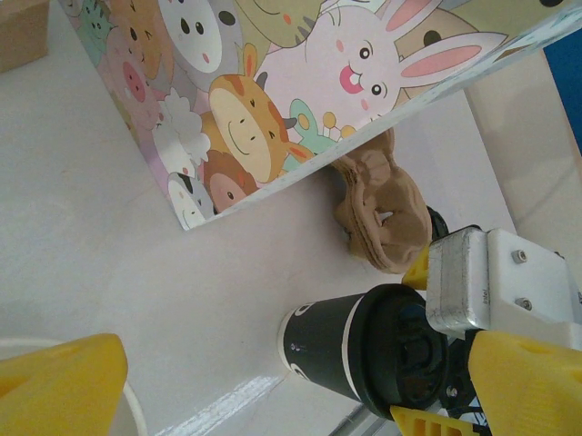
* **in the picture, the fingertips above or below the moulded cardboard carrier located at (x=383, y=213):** Below
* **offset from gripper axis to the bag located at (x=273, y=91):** Left 0in, then up 2in
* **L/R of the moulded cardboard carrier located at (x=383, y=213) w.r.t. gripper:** Right
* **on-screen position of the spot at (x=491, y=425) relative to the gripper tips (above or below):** Below
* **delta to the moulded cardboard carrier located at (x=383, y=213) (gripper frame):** Right 4in, then down 4in, then forward 12in
